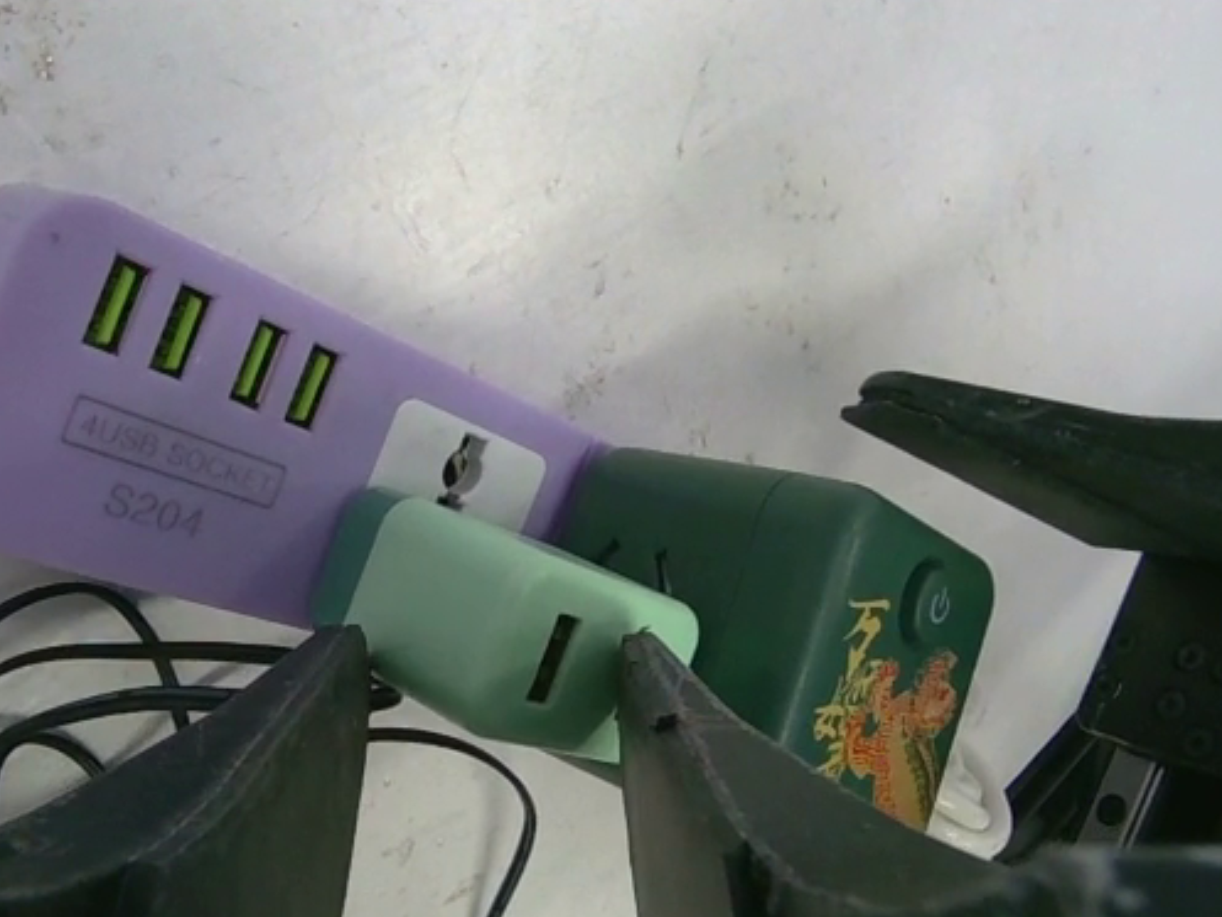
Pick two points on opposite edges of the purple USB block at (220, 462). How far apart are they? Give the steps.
True size ≈ 4.8 cm
Opposite edges: (160, 592), (299, 296)
Size in the image = √((299 - 160)² + (592 - 296)²) = 327 px
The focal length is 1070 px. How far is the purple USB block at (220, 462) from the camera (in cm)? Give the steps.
Distance = focal length · true size / size in the image = 1070 · 4.8 / 327 = 15.7 cm
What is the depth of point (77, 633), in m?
0.179
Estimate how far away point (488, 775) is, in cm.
24.6
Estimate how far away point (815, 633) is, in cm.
15.4
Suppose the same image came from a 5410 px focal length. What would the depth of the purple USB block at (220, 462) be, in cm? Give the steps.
Distance = focal length · true size / size in the image = 5410 · 4.8 / 327 = 79.4 cm
